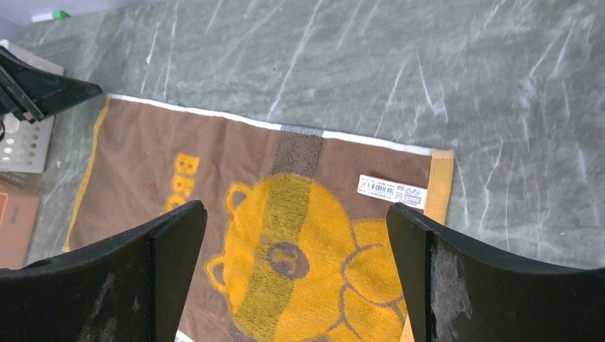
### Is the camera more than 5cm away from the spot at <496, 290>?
yes

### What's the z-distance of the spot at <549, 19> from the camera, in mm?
About 221mm.

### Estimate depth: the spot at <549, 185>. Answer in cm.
Roughly 20.8cm.

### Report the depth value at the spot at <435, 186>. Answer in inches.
Depth: 9.4in.

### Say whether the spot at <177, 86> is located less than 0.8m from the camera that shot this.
yes

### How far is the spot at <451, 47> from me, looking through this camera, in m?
0.250m from the camera.

